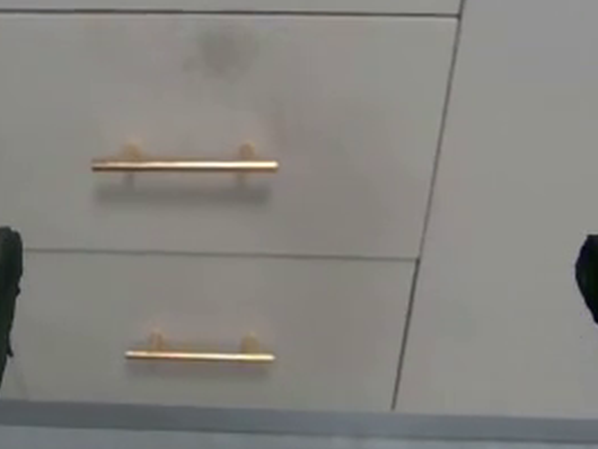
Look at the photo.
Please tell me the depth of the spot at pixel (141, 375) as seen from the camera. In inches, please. 33 in, roughly.
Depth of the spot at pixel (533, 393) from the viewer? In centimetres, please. I'd say 87 cm.
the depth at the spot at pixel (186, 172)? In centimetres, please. Looks like 64 cm.
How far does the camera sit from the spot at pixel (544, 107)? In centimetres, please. Maybe 63 cm.
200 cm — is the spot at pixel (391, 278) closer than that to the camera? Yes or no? Yes
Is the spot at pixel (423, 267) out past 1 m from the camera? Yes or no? No
